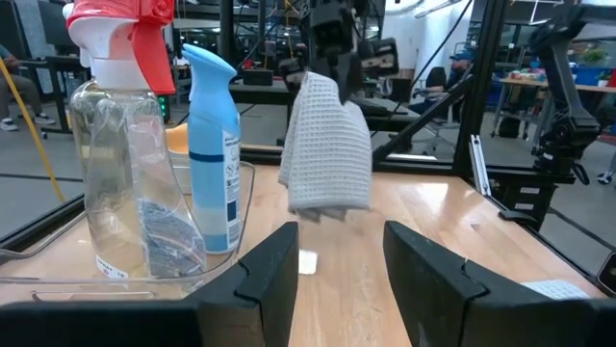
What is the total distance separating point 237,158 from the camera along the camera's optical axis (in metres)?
0.37

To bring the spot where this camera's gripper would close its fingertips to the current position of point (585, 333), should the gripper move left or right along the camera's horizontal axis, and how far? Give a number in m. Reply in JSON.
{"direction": "right", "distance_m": 0.022}

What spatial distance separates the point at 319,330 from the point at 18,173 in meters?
3.36

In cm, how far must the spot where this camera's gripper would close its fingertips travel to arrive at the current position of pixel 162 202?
15.8

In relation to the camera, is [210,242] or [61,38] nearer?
[210,242]

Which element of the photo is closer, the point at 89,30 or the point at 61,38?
the point at 89,30

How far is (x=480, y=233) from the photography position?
496 millimetres

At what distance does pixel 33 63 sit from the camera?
338.2 centimetres

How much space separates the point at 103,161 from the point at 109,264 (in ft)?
0.26

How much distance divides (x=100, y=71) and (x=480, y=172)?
28.00 inches

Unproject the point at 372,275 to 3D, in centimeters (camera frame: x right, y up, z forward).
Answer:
(7.5, -12.0, 38.2)

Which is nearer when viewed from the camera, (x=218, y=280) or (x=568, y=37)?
(x=218, y=280)

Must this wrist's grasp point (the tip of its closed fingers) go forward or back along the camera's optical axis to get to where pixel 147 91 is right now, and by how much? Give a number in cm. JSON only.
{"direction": "forward", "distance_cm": 8.5}

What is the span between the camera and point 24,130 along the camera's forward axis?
369.7cm

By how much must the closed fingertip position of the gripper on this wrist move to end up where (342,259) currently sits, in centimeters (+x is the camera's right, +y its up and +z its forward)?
(3.1, -8.9, 30.0)

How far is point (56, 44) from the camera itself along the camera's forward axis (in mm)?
3578

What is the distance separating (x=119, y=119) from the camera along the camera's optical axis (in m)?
0.20

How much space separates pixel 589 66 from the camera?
11.971 feet

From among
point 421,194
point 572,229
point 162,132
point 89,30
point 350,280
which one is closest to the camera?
point 89,30

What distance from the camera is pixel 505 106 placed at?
14.007 ft

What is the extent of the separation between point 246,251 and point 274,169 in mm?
339

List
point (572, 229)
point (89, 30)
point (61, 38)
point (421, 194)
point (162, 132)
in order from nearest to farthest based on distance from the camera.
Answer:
1. point (89, 30)
2. point (162, 132)
3. point (421, 194)
4. point (572, 229)
5. point (61, 38)

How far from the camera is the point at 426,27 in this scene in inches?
151.36

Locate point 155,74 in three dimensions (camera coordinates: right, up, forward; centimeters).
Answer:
(-8.8, 5.8, 17.5)

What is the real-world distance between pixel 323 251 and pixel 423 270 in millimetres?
360

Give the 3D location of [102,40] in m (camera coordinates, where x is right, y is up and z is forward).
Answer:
(-0.120, 0.078, 0.178)

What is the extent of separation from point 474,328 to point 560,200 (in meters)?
3.49
